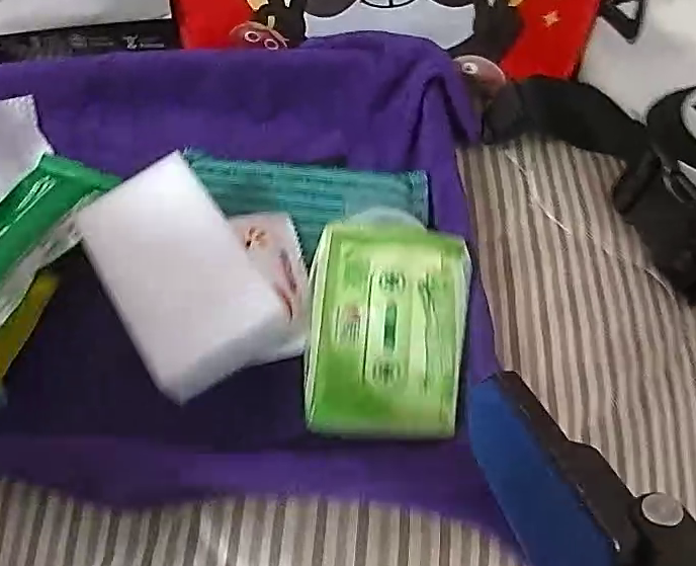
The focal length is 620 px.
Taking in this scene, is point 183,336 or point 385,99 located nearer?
point 183,336

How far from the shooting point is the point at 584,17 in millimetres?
291

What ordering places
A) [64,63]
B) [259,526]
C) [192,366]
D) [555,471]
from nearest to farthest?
[555,471] → [192,366] → [259,526] → [64,63]

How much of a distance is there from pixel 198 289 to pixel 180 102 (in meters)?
0.140

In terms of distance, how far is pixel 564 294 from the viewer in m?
0.287

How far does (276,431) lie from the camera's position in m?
0.238

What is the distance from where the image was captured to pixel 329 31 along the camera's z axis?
30.3 cm

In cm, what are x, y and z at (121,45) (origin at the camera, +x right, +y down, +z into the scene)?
(-13.2, -14.1, 33.4)

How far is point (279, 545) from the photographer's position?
224mm

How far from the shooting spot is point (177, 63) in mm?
298

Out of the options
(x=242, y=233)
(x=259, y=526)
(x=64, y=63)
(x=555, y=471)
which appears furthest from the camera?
(x=64, y=63)

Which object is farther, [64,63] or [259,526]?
[64,63]

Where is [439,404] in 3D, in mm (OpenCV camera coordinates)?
(33, 43, 216)

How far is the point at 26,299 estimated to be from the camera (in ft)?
0.770

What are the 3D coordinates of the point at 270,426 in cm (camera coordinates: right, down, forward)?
(-2.9, 5.6, 23.9)

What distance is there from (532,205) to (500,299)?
60mm

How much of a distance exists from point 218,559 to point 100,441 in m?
0.065

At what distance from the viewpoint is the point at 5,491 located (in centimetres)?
22.1

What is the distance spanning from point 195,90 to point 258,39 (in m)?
0.045

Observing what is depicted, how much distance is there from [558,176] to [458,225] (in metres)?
0.096

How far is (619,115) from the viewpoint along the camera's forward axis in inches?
12.14

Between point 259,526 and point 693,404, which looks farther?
point 693,404

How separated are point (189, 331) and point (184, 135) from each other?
0.463 feet
